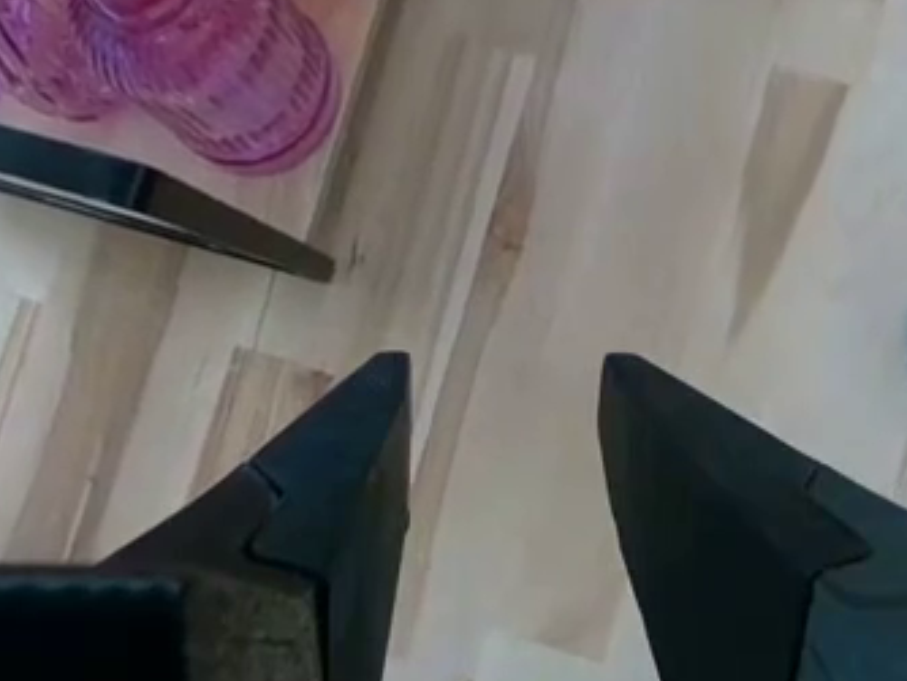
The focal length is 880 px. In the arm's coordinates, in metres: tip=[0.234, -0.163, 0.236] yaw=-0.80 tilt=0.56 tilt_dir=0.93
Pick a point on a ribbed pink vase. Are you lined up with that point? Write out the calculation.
Ribbed pink vase: pixel (205, 44)
Spot straight below the gripper: (528, 416)
Offset right in the picture ≈ -0.086 m
Offset up in the picture ≈ 0.101 m
Picture right, in the arm's axes = (cos(yaw), sin(yaw)) = (cos(-0.80), sin(-0.80)) = (0.697, -0.717)
Picture up, in the arm's axes = (-sin(yaw), cos(yaw)) = (0.717, 0.697)
Move = offset right × picture right + offset up × picture up = -0.086 × (0.697, -0.717) + 0.101 × (0.717, 0.697) = (0.012, 0.132) m
Target = tip + move = (0.234, -0.163) + (0.012, 0.132) = (0.246, -0.031) m
Length of the move = √(0.012² + 0.132²) = 0.133 m
Lined up (within 0.02 m)? 0.133 ≥ 0.02, so no
